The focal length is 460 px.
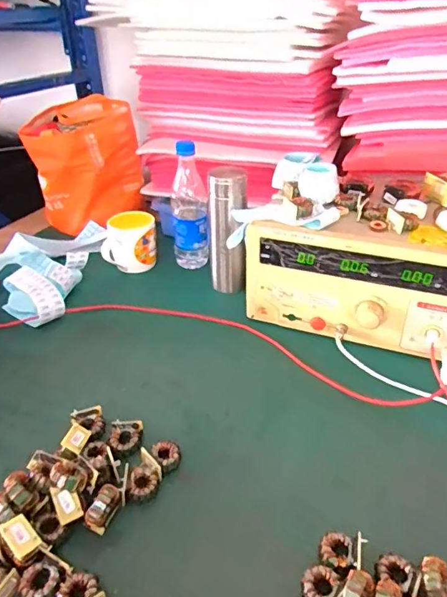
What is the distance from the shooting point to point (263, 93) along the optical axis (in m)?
0.882

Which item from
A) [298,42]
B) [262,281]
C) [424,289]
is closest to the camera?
[424,289]

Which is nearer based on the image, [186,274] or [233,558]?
[233,558]

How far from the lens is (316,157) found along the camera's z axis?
720mm

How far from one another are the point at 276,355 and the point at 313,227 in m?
0.186

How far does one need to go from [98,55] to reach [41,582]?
1.167 metres

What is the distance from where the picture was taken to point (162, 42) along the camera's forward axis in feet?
2.962

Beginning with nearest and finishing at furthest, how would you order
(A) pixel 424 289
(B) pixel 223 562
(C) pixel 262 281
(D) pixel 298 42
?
(B) pixel 223 562 < (A) pixel 424 289 < (C) pixel 262 281 < (D) pixel 298 42

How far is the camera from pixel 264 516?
471 mm

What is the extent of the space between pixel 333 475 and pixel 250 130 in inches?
27.91

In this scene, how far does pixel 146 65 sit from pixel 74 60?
365mm

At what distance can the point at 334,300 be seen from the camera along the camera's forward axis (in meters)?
0.634

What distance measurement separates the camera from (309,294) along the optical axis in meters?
0.649

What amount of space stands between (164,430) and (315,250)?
29.8cm

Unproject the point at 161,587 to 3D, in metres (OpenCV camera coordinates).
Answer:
(-0.054, 0.253, 0.415)

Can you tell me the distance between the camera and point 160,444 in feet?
1.679

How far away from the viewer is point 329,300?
2.098ft

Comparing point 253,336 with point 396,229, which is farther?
point 253,336

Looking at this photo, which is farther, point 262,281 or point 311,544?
point 262,281

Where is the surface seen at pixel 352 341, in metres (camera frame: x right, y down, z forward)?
(0.184, 0.061, 0.651)

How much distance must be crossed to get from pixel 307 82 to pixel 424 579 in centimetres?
72.7

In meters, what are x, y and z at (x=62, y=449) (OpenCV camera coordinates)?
(-0.169, 0.159, 0.492)

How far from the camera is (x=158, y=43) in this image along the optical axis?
90.5 cm
